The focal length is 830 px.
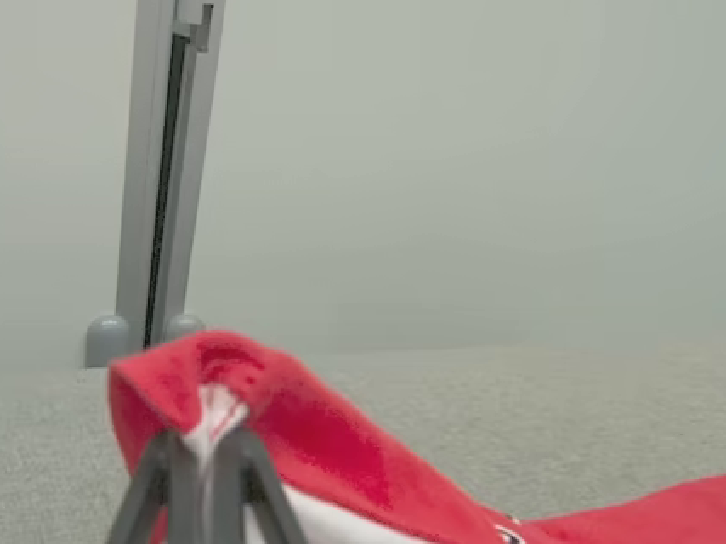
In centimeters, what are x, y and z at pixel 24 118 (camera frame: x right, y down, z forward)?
(-26.0, -12.1, 63.9)

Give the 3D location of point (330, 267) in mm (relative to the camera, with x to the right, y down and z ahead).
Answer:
(-30, -3, 825)

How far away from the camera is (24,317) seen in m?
0.699

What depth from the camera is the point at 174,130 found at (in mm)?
715

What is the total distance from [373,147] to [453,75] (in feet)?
0.307

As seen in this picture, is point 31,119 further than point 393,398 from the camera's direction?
Yes

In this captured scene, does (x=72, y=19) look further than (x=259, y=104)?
No

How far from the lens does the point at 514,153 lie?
868mm

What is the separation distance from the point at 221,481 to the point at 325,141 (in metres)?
0.695

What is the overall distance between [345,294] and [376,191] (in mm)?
107

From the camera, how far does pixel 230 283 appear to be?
781 millimetres

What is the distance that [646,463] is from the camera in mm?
404

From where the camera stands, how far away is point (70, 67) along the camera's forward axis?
0.641m

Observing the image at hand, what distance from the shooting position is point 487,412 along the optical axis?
0.427m

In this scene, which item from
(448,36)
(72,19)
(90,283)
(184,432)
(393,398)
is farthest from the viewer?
(448,36)

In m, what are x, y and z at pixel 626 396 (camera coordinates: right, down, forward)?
(0.144, 0.070, 0.481)

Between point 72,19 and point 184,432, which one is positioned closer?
point 184,432

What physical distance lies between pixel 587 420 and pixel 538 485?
0.277ft

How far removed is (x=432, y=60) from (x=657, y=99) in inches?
10.60

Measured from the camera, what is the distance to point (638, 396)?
0.485m

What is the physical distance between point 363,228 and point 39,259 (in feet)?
0.999

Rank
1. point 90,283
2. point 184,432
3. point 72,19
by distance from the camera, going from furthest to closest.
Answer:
point 90,283
point 72,19
point 184,432

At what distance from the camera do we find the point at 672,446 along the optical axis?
0.429 metres
